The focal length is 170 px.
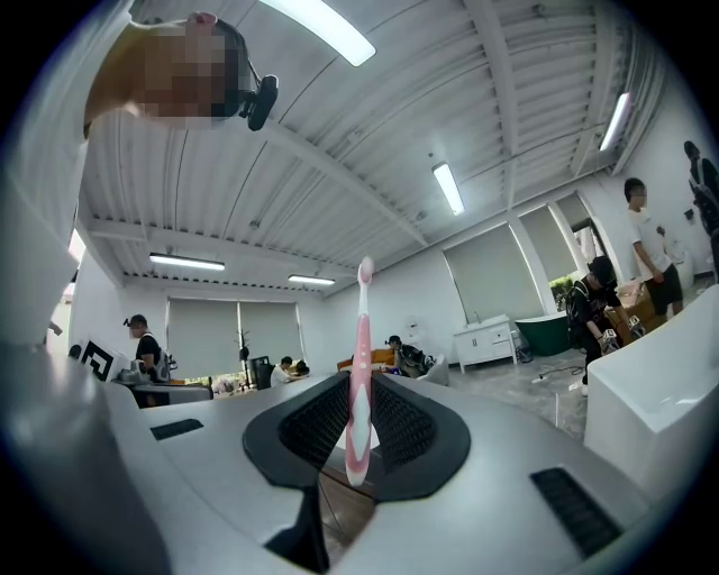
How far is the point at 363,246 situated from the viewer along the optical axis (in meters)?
3.446

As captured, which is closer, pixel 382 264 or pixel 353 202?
pixel 353 202

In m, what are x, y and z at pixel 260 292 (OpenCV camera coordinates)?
(-2.726, 0.063, 4.243)

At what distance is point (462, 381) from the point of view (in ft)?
7.588

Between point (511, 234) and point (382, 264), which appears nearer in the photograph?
point (511, 234)

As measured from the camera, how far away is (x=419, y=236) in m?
3.158

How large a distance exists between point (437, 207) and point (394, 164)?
129.7cm

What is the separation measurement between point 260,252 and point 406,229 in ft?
8.410

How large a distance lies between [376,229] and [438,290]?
75.35 inches

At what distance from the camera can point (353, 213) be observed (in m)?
2.434

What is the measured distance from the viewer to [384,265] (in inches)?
167.57

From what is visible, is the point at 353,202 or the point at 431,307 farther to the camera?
the point at 431,307

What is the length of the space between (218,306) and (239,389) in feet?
6.893

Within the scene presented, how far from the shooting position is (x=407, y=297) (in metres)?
4.014

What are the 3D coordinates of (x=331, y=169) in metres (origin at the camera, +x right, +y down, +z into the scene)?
(-0.270, -1.189, 1.437)

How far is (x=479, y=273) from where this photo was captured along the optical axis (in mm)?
3070

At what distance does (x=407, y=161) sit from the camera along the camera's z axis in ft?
5.486

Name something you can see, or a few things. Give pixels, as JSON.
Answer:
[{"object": "toothbrush", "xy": [361, 370]}]
